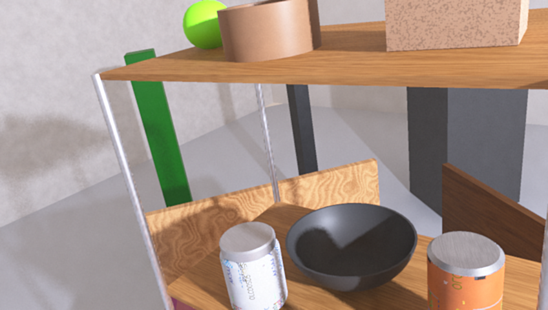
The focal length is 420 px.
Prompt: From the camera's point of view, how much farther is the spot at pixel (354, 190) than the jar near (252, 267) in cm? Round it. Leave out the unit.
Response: 65

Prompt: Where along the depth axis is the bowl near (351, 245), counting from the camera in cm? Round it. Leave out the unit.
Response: 61

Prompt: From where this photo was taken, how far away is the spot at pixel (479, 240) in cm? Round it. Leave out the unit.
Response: 39

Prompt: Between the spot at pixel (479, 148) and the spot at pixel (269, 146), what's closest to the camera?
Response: spot at pixel (269, 146)

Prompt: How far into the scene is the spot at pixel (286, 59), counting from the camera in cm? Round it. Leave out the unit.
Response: 37

